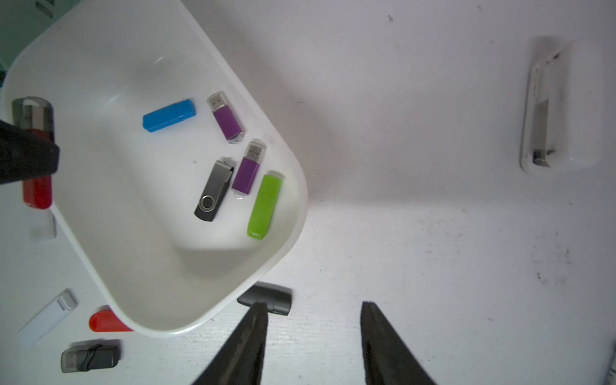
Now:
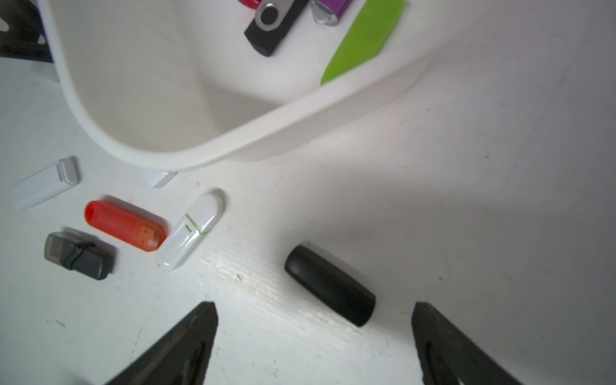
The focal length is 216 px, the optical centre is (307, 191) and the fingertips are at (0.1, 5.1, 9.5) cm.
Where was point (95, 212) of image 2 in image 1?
[98, 321]
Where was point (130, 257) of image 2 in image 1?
[133, 341]
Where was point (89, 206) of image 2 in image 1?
[92, 318]
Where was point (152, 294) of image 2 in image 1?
[156, 358]
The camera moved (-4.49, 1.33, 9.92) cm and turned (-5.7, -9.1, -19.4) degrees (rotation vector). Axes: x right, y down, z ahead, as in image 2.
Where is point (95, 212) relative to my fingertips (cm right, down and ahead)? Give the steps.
Match in image 1: (98, 321)
Lens distortion: small
Corrected for the turn = (98, 321) rotated by (5.7, 9.1, 19.4) degrees = (140, 221)
Shift in x = 140 - 95 = 45 px
Pixels from centre = 140 - 307 = -167 px
Depth = (focal length * move right - pixels from centre * move ahead) / shift = (216 * (-4.49) - (-167) * 9.92) / 45 = (-969.84 - (-1656.64)) / 45 = 686.8 / 45 = 15.3 cm
Right of the camera = (x - centre x) * depth / focal length = (95 - 307) * 15.3 / 216 = -15.0 cm
Down from the camera = (y - centre y) * depth / focal length = (212 - 191) * 15.3 / 216 = 1.5 cm
Offset = (right, down, depth) - fingertips = (-15.0, 1.5, 15.3) - (0.1, 5.1, 9.5) = (-15.1, -3.6, 5.8) cm
Would the fingertips close on that exact spot? no
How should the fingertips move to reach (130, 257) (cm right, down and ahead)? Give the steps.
Match in image 1: (133, 341)
Lens distortion: small, but non-square pixels can throw off triangulation
Estimated depth: about 15.0 cm
Right of the camera: about -12.3 cm
Down from the camera: about 4.2 cm
Offset = (right, down, depth) - fingertips = (-12.3, 4.2, 15.0) - (0.1, 5.1, 9.5) = (-12.4, -0.9, 5.5) cm
Would the fingertips close on that exact spot? no
